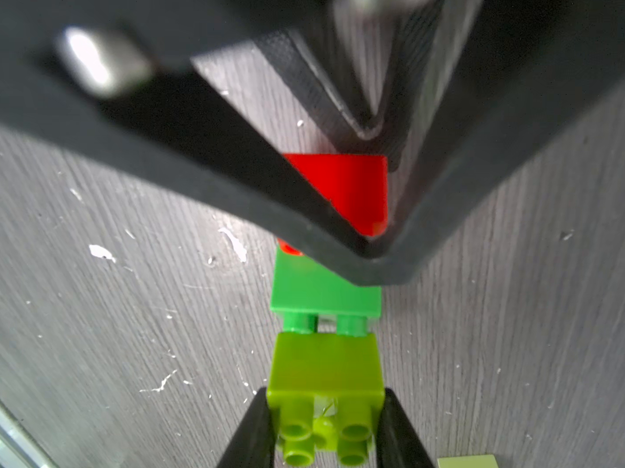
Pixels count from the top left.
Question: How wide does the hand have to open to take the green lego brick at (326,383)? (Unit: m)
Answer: around 0.031 metres

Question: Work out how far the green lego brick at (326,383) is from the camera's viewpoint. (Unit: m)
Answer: around 0.081 metres

